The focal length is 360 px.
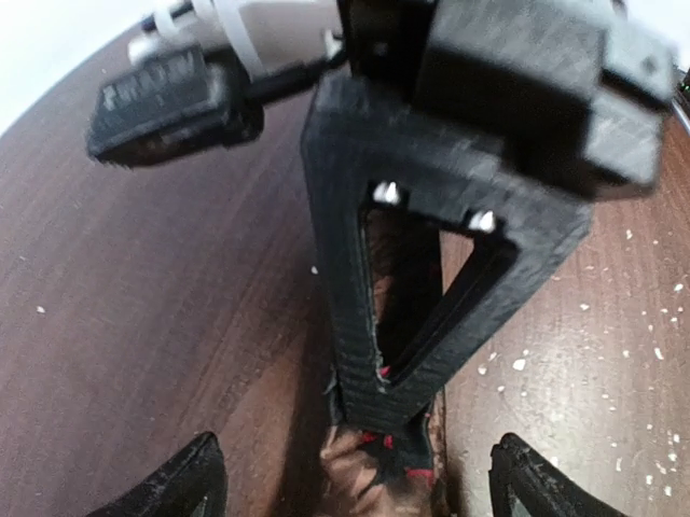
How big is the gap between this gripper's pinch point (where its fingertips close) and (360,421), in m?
0.011

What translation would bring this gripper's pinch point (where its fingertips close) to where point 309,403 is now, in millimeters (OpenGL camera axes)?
(-17, 6, -29)

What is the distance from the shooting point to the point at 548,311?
13.8 cm

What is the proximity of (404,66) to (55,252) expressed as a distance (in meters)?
0.211

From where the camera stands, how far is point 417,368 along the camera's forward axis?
8.7 cm

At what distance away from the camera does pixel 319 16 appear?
0.246 feet

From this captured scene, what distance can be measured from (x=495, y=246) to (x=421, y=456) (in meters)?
0.062

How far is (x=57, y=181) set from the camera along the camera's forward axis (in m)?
0.197

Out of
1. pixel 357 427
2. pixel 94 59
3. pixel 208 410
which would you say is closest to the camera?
pixel 357 427

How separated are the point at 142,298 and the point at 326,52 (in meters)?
0.128

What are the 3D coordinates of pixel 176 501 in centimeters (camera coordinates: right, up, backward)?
(-3.9, -5.0, -6.1)

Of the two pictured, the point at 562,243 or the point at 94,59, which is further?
the point at 94,59

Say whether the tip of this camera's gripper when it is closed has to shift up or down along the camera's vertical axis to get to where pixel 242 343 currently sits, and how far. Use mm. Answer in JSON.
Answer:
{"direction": "up", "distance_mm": 24}

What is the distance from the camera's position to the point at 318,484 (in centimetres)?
10.7

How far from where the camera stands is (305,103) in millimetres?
220

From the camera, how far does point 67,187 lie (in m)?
0.192

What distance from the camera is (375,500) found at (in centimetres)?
9.2

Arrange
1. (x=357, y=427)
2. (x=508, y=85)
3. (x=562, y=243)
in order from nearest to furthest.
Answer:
(x=508, y=85) → (x=562, y=243) → (x=357, y=427)

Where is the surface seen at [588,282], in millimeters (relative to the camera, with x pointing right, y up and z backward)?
(108, -6, -145)

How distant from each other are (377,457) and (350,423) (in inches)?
0.56

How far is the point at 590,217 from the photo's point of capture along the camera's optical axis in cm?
6.7

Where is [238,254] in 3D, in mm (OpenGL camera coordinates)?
(-51, 7, -157)

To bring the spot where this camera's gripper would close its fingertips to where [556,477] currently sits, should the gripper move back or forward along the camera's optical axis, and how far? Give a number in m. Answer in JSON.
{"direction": "back", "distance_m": 0.029}

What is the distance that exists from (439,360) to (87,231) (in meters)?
0.198

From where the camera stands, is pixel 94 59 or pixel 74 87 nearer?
pixel 74 87

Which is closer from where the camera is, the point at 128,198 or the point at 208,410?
the point at 208,410

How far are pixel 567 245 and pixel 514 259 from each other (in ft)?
0.041
